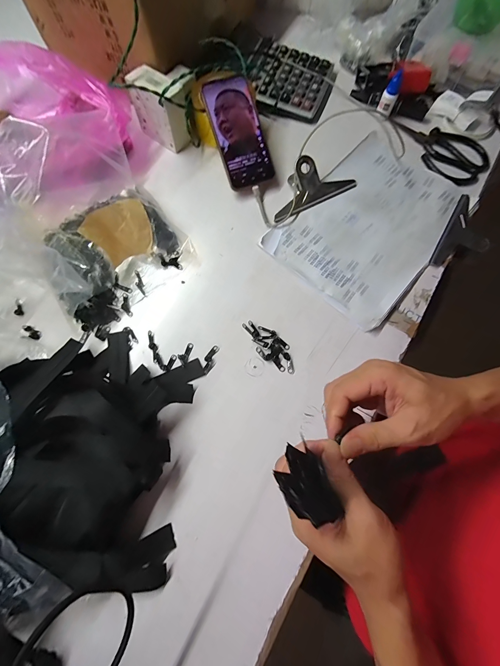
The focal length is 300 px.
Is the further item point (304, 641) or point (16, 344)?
point (304, 641)

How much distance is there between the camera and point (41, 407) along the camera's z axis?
32.2cm

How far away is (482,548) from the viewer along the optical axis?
294mm

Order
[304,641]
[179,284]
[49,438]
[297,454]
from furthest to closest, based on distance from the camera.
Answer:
[304,641] → [179,284] → [49,438] → [297,454]

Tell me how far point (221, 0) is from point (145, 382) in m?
0.663

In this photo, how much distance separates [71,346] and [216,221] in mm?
278

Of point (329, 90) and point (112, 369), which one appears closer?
point (112, 369)

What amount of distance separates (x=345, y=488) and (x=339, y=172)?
461 mm

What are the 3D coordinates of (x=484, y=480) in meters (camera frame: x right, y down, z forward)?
(0.263, 0.166, 0.336)

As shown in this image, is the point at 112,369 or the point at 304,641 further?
the point at 304,641

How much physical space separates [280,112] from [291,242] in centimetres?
27.4

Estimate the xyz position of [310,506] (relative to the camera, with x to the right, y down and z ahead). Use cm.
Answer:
(4.1, 11.7, 20.1)

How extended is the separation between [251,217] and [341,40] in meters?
0.449

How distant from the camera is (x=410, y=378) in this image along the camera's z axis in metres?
0.253

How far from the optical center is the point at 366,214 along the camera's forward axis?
1.536 feet

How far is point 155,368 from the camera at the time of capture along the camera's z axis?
0.392 meters

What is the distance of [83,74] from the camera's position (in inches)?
17.89

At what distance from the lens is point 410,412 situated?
0.245 meters

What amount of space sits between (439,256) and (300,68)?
43.1cm

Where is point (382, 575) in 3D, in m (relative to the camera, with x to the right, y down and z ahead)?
(0.096, 0.176, 0.216)

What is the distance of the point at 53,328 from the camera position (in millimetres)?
413

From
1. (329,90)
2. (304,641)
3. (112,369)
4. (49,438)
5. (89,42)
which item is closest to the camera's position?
(49,438)

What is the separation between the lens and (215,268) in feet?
1.474
